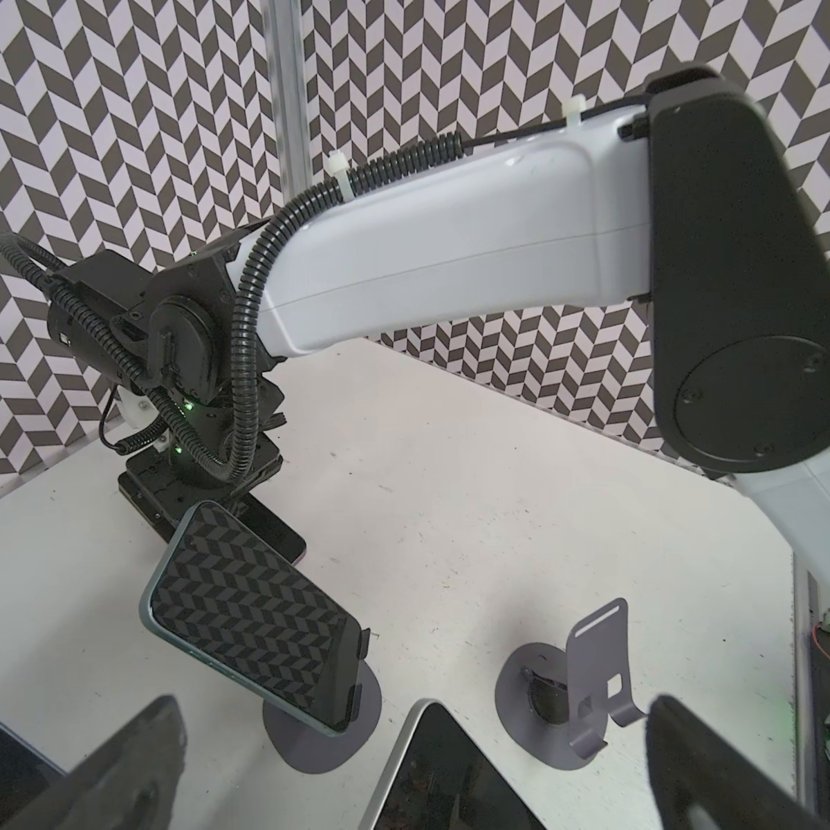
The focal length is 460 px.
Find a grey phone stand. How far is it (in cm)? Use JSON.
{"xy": [555, 701], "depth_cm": 34.7}
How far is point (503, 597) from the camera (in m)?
0.42
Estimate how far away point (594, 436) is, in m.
0.57
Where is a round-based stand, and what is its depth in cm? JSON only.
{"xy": [310, 750], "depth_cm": 32.5}
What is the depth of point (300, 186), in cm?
66.5
